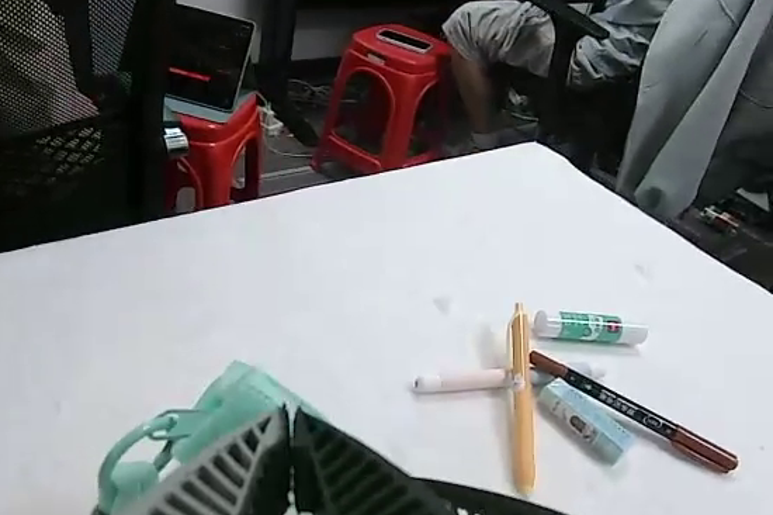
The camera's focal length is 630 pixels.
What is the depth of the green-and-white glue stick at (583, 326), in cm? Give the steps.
Actual span ≈ 7.3 cm
Edge pixels: (533, 322), (647, 333)
Span in pixels = √((647 - 533)² + (333 - 322)²) = 115 px
Depth = focal length × actual span / span in pixels = 630 × 7.3 / 115 = 40.0 cm
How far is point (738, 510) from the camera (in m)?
0.334
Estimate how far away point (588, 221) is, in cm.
51.0
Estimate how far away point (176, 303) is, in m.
0.401
